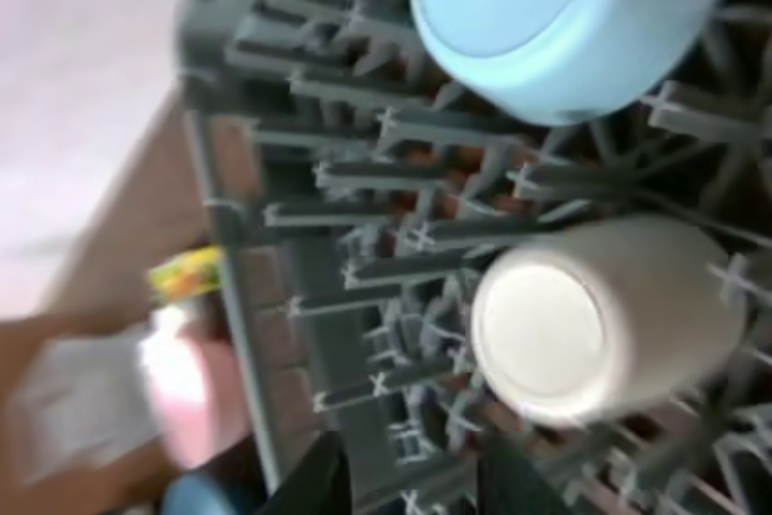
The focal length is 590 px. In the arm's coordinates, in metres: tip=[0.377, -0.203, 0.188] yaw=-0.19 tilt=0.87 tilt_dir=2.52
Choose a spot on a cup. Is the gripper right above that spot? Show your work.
Cup: at (599, 318)
Going straight down, the gripper lands at: (751, 327)
Error right in the picture ≈ -0.019 m
Error up in the picture ≈ 0.011 m
Picture right, in the arm's axes = (cos(yaw), sin(yaw)) = (cos(-0.19), sin(-0.19)) = (0.982, -0.189)
Picture up, in the arm's axes = (-sin(yaw), cos(yaw)) = (0.189, 0.982)
Move = error right · picture right + error up · picture up = -0.019 · (0.982, -0.189) + 0.011 · (0.189, 0.982) = (-0.017, 0.014) m
Target = tip + move = (0.377, -0.203) + (-0.017, 0.014) = (0.360, -0.189) m
Distance to move = √((-0.017)² + 0.014²) = 0.022 m
Lined up (within 0.02 m)? 0.022 ≥ 0.02, so no
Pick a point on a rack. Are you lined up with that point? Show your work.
Rack: at (296, 172)
Going straight down, the gripper lands at: (751, 327)
Error right in the picture ≈ -0.290 m
Error up in the picture ≈ 0.063 m
Picture right, in the arm's axes = (cos(yaw), sin(yaw)) = (cos(-0.19), sin(-0.19)) = (0.982, -0.189)
Picture up, in the arm's axes = (-sin(yaw), cos(yaw)) = (0.189, 0.982)
Move = error right · picture right + error up · picture up = -0.290 · (0.982, -0.189) + 0.063 · (0.189, 0.982) = (-0.273, 0.117) m
Target = tip + move = (0.377, -0.203) + (-0.273, 0.117) = (0.104, -0.086) m
Distance to move = √((-0.273)² + 0.117²) = 0.297 m
Lined up (within 0.02 m)? 0.297 ≥ 0.02, so no
